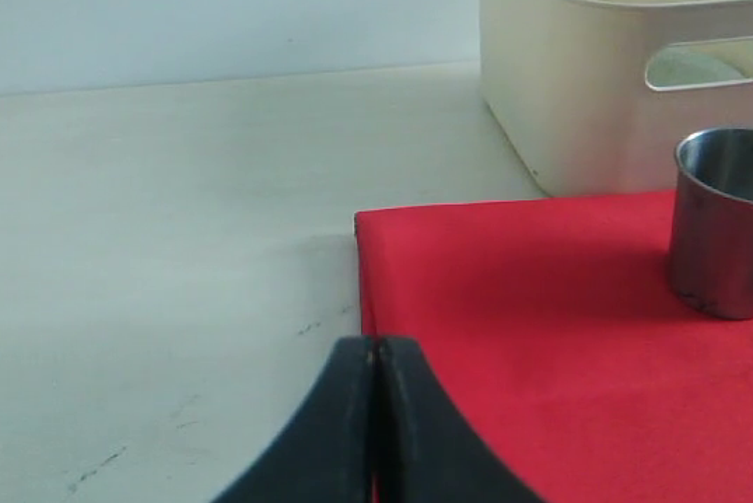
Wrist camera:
[request] Distance from the jaw tips to the cup along the approach axis in centimetres?
[reply] 21.7 cm.
[request] gripper to the cup: go left or go right?
[reply] Right.
